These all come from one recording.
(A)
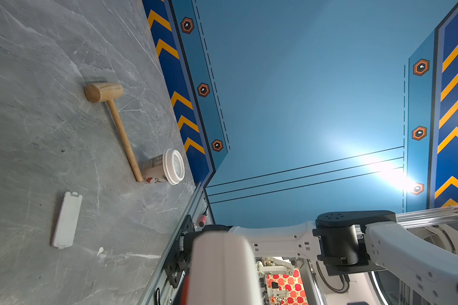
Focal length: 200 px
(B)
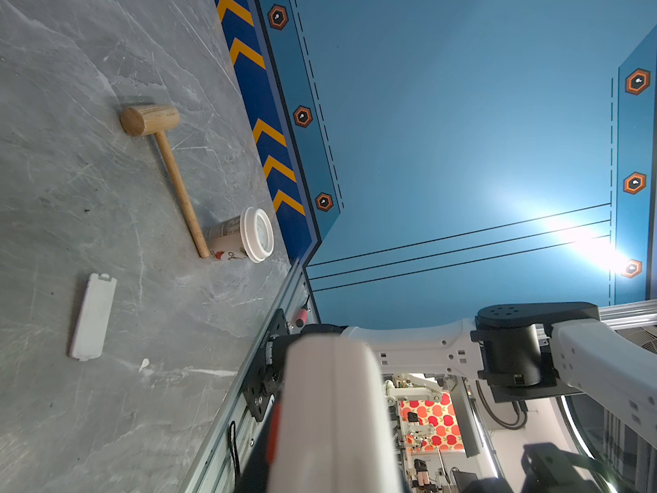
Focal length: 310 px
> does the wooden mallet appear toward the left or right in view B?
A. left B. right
A
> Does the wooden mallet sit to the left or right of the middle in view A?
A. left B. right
A
